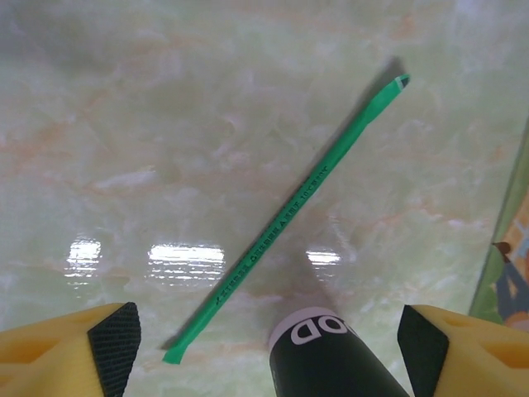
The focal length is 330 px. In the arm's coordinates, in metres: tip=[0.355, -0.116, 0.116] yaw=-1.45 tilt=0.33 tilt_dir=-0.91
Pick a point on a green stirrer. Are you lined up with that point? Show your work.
Green stirrer: pixel (302, 199)
Where the gripper would land: (219, 192)
Gap right in the picture ≈ 0.050 m
Gap up in the picture ≈ -0.007 m
Picture right, in the arm's axes = (cos(yaw), sin(yaw)) = (cos(-1.45), sin(-1.45)) = (0.121, -0.993)
Picture up, in the arm's axes = (-sin(yaw), cos(yaw)) = (0.993, 0.121)
Move = gap right × picture right + gap up × picture up = 0.050 × (0.121, -0.993) + (-0.007) × (0.993, 0.121) = (-0.001, -0.050) m
Goal = tip + move = (0.355, -0.116) + (-0.001, -0.050) = (0.354, -0.166) m
Distance to move = √((-0.001)² + (-0.050)²) = 0.050 m
Lined up (within 0.02 m)? 0.050 ≥ 0.02, so no
